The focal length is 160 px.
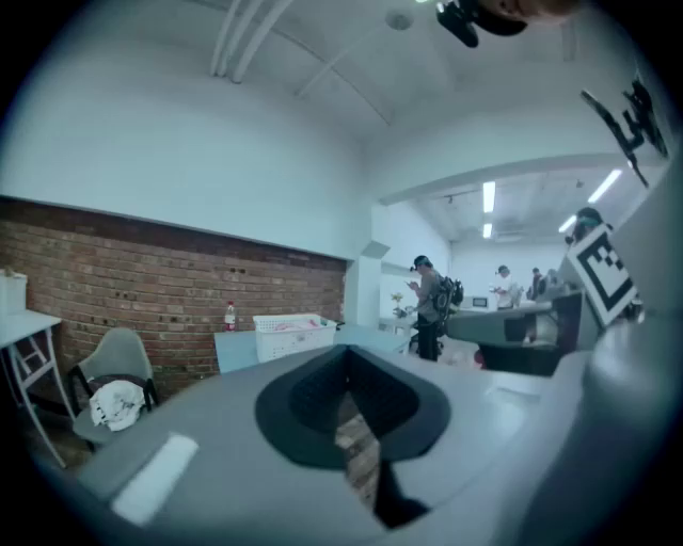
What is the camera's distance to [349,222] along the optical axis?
170.7cm

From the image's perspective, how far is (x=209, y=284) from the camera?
0.906 meters

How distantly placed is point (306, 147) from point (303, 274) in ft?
4.065

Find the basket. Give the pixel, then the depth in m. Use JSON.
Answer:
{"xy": [291, 335], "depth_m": 0.609}

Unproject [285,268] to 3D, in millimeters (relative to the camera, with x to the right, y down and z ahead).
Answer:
(-480, 17, 1318)

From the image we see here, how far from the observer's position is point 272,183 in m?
1.122

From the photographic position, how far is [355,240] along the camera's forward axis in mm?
1746

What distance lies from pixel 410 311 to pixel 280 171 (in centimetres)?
215.3

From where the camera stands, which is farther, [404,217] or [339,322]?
[404,217]

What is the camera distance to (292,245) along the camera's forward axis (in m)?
1.228

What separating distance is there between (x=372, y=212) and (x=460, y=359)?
2.470 m

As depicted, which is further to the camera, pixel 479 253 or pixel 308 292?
pixel 479 253

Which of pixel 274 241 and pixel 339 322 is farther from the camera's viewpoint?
pixel 339 322

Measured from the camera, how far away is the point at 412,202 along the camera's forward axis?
123.08 inches

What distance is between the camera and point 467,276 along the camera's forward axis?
183.07 inches

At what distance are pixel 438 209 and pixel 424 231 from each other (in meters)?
0.794

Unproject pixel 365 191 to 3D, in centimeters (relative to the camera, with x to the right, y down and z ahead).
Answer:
(27.2, -88.5, 179.6)

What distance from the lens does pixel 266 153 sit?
1074mm
